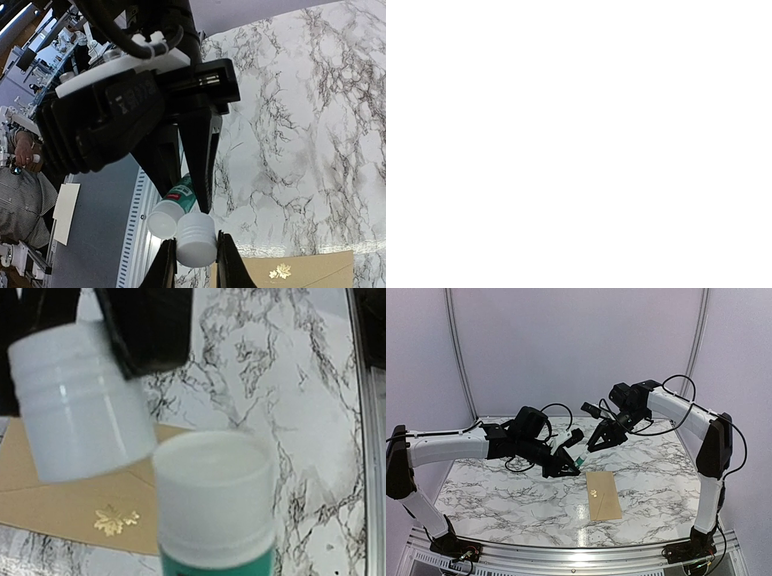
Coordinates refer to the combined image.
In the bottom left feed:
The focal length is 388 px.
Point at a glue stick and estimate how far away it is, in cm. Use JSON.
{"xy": [218, 536], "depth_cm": 4.9}
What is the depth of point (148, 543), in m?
0.271
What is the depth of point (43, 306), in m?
0.071
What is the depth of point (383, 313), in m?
0.442
